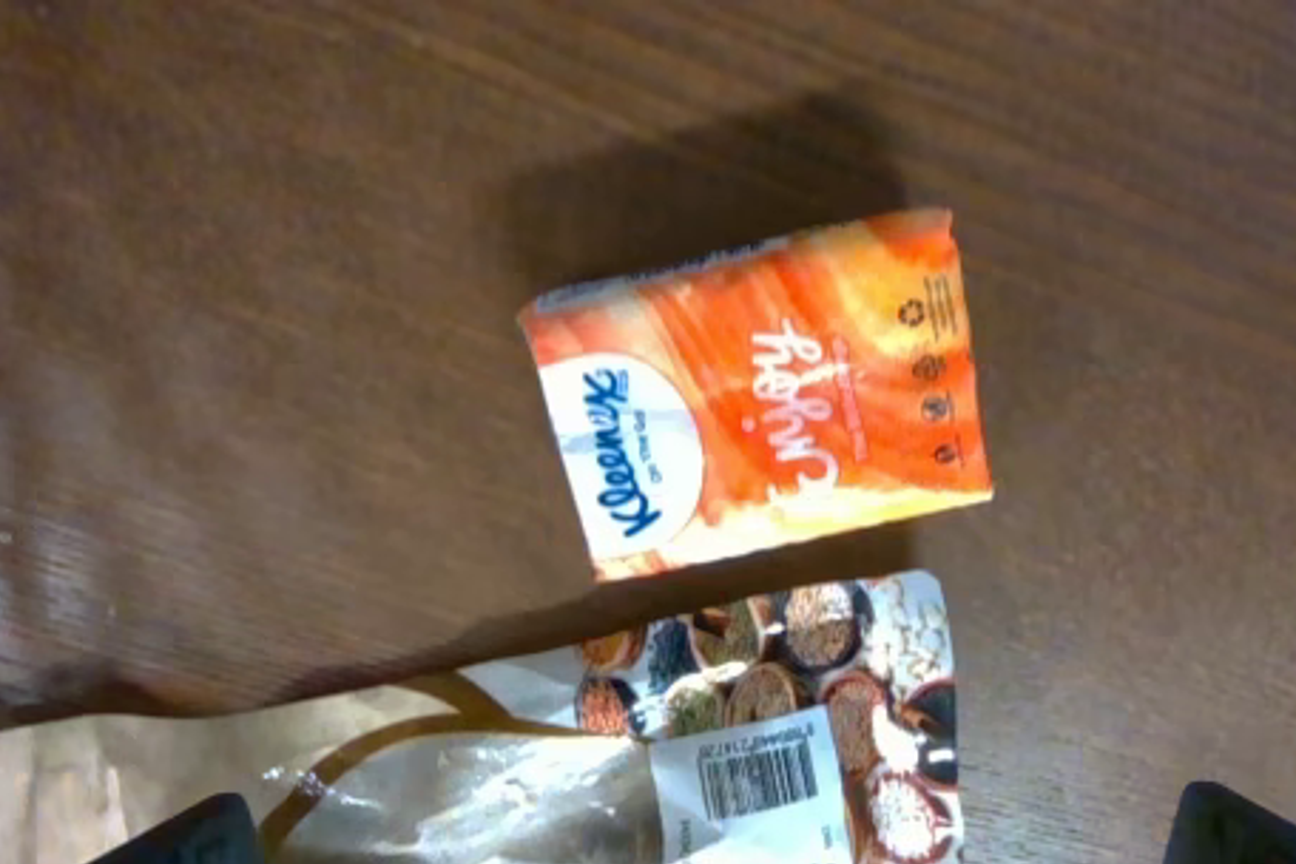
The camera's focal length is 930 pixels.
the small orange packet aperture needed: 2.8 inches
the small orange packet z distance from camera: 6.2 inches
